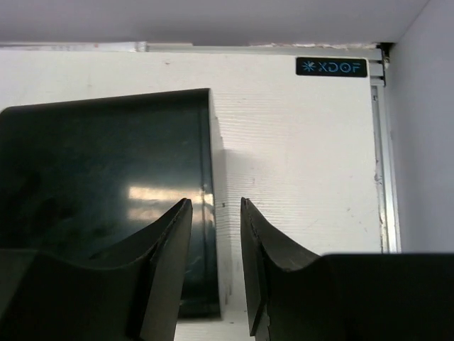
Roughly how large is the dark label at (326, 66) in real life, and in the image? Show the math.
Actual span ≈ 10.9 cm
Edges: (296, 66), (367, 68)
Span in pixels = √((367 - 296)² + (68 - 66)²) = 71 px
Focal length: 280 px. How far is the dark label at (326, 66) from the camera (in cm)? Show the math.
Distance from the camera = focal length × actual span / span in pixels = 280 × 10.9 / 71 = 43.0 cm
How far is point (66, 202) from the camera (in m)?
0.21
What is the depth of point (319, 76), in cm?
43.3
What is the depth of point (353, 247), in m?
0.37
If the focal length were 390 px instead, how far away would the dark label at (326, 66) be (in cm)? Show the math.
Distance from the camera = focal length × actual span / span in pixels = 390 × 10.9 / 71 = 59.9 cm
